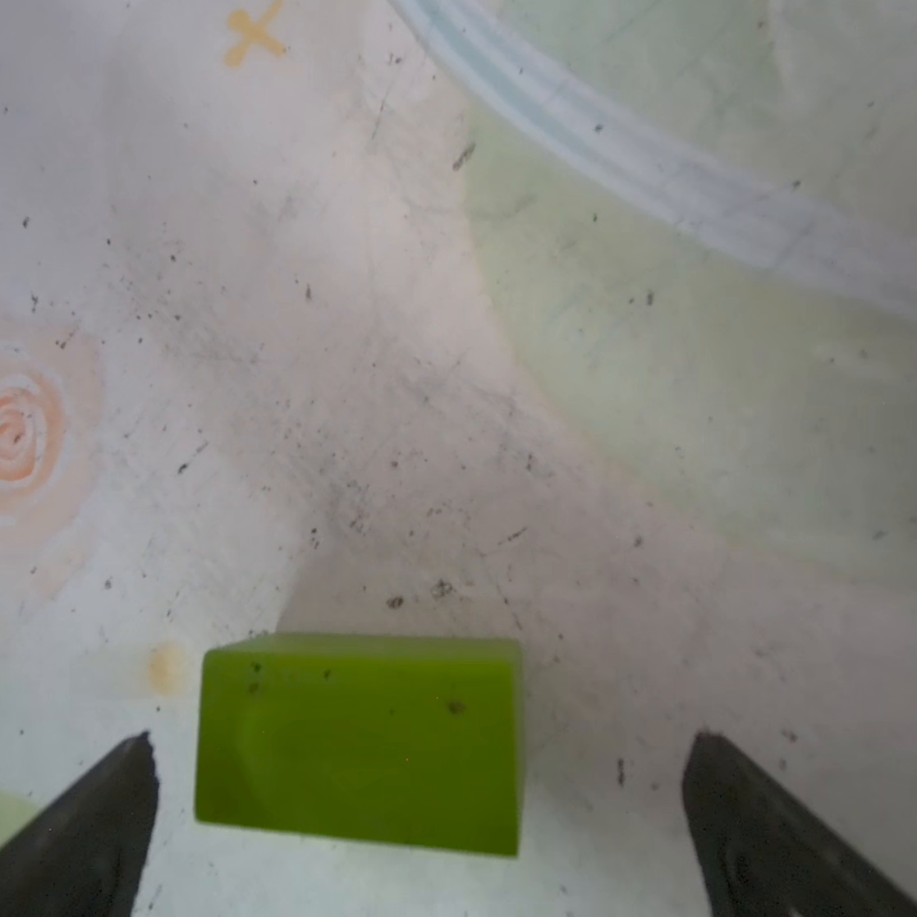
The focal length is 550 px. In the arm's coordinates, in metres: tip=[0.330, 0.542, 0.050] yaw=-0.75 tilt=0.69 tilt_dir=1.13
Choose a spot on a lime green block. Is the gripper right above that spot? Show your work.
Lime green block: at (357, 734)
Where the gripper would land: (418, 765)
Error right in the image ≈ -0.011 m
Error up in the image ≈ 0.005 m
Image right, in the arm's axes = (cos(yaw), sin(yaw)) = (cos(-0.75), sin(-0.75)) = (0.732, -0.682)
Image up, in the arm's axes = (-sin(yaw), cos(yaw)) = (0.682, 0.732)
Move = error right * image right + error up * image up = -0.011 * (0.732, -0.682) + 0.005 * (0.682, 0.732) = (-0.005, 0.011) m
Target = tip + move = (0.330, 0.542) + (-0.005, 0.011) = (0.325, 0.553) m
Length of the move = sqrt((-0.005)^2 + 0.011^2) = 0.012 m
Lined up (within 0.02 m)? 0.012 < 0.02, so yes
